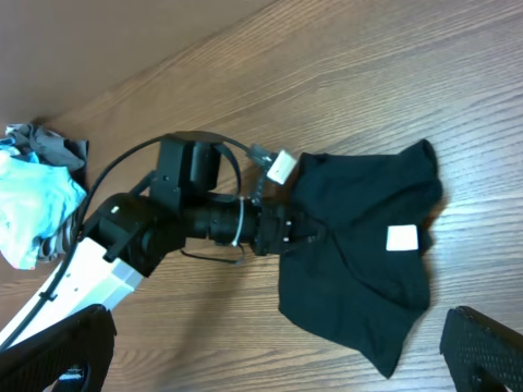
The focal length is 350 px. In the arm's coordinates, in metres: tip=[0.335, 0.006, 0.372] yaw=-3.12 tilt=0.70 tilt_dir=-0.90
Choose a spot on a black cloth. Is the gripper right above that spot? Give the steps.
Black cloth: pixel (352, 284)
Going straight down, the gripper lands at: (418, 253)
Offset right in the picture ≈ -0.083 m
Offset up in the picture ≈ -0.042 m
Picture right, in the arm's axes = (cos(yaw), sin(yaw)) = (cos(-3.12), sin(-3.12)) = (-1.000, -0.022)
Picture up, in the arm's axes = (-sin(yaw), cos(yaw)) = (0.022, -1.000)
Move = offset right × picture right + offset up × picture up = -0.083 × (-1.000, -0.022) + (-0.042) × (0.022, -1.000) = (0.082, 0.044) m
New position = tip + move = (0.335, 0.006) + (0.082, 0.044) = (0.417, 0.050) m
Length of the move = √(0.082² + 0.044²) = 0.093 m
Lined up (within 0.02 m)? 0.093 ≥ 0.02, so no
